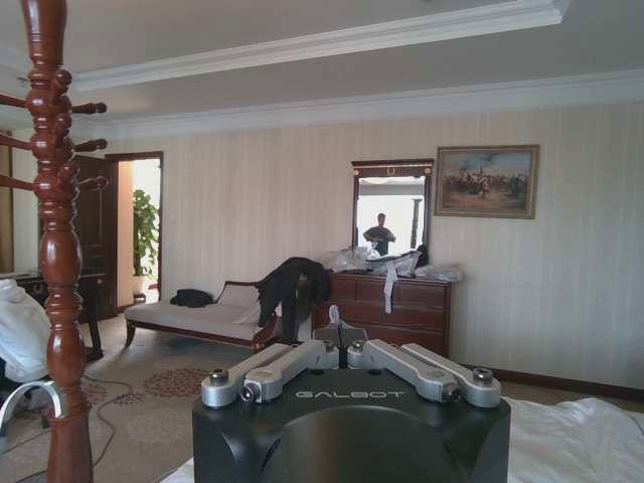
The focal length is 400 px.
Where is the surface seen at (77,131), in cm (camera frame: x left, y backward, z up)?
(295.3, -482.1, 140.0)

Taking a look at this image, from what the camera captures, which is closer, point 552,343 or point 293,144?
point 552,343

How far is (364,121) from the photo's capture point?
3.76 metres

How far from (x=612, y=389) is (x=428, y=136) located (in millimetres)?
2546

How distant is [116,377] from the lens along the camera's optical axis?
10.361ft

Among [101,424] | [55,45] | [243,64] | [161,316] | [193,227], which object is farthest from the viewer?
[193,227]

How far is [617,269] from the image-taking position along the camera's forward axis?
119.88 inches

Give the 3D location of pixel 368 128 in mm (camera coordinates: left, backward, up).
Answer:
(-490, -3747, 1107)

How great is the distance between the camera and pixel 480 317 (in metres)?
3.43

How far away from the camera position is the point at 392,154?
12.037ft

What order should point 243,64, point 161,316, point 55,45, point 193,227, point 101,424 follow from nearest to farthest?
point 55,45 < point 101,424 < point 243,64 < point 161,316 < point 193,227

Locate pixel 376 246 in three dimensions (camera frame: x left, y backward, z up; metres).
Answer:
(-0.556, -3.689, -0.014)

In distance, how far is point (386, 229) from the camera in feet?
11.99

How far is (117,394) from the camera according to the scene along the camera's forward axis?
286.7cm

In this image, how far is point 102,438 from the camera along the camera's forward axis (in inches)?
90.09

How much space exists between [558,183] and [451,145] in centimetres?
91.8

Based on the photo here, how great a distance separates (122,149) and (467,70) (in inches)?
161.13

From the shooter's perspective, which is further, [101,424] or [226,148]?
[226,148]

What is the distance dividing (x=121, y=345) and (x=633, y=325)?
4.55 meters

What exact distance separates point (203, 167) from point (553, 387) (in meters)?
4.04

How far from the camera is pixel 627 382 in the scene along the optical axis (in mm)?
3046

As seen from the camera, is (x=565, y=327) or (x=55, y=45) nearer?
(x=55, y=45)

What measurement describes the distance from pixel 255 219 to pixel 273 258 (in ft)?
1.51
